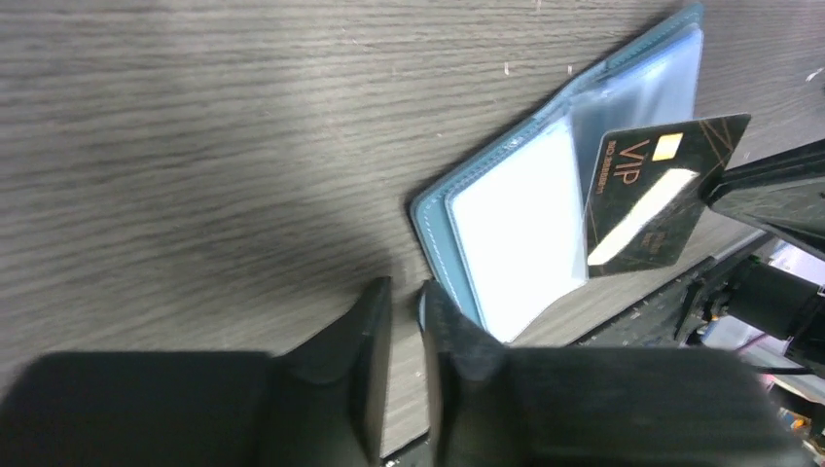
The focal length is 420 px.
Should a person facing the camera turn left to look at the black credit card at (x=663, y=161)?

yes

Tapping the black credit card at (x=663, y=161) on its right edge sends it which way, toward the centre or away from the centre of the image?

toward the centre

